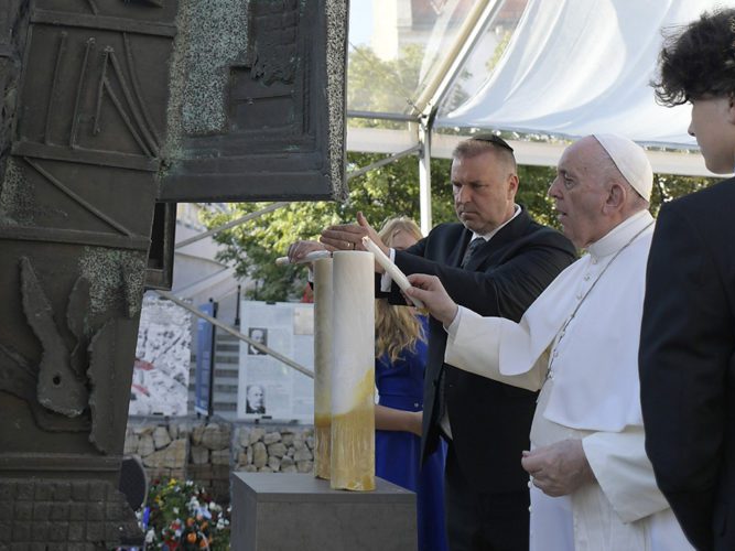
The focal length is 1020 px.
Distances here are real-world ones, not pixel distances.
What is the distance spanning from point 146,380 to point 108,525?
6.75 meters

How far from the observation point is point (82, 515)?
245cm

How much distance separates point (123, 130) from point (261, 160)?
1.16 feet

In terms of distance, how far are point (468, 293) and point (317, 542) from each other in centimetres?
112

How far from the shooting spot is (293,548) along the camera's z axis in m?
2.45

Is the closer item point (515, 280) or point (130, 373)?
point (130, 373)

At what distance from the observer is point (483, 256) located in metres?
3.57

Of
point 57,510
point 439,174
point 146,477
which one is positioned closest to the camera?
point 57,510

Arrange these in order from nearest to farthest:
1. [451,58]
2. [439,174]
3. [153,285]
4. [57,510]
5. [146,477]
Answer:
[57,510] < [153,285] < [146,477] < [451,58] < [439,174]

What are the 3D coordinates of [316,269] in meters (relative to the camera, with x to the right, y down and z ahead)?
(-0.14, -0.02, 2.91)

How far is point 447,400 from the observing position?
10.9ft

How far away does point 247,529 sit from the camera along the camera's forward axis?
263 cm

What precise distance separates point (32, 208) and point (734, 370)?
1.66 metres

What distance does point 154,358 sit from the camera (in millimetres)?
9110

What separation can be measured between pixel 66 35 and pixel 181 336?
6.88 m

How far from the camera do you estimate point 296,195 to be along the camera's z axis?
261cm

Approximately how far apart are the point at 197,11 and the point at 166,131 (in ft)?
1.13

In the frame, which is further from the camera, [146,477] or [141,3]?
[146,477]

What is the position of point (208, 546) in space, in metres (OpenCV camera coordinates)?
(-0.94, 1.59, 6.03)

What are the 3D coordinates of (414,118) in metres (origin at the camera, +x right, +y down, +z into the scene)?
(0.35, -1.16, 7.53)

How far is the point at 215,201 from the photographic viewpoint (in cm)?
261

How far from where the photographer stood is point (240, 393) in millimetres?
9008

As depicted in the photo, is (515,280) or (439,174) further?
(439,174)
